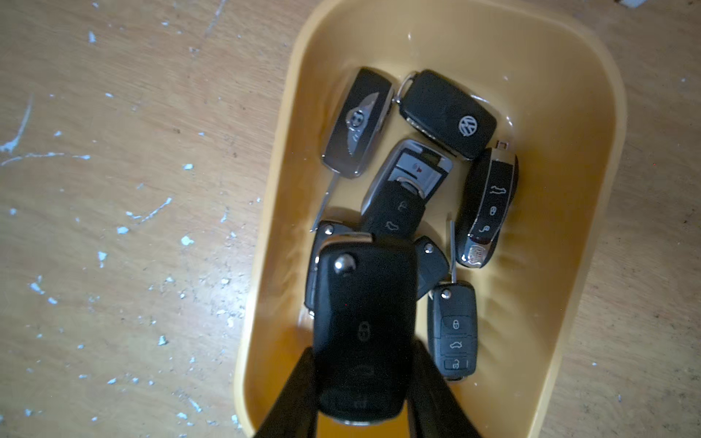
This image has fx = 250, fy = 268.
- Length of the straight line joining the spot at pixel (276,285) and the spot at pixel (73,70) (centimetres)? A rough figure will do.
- Roughly 21 cm.
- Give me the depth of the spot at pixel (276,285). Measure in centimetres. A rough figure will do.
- Roughly 14 cm from the viewpoint.
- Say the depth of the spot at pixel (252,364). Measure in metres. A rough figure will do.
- It's roughly 0.12 m from the lens.
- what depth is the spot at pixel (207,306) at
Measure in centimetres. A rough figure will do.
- I'd say 19 cm.
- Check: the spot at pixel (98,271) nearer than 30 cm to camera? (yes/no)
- yes
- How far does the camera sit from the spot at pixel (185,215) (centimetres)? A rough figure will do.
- Its depth is about 19 cm.
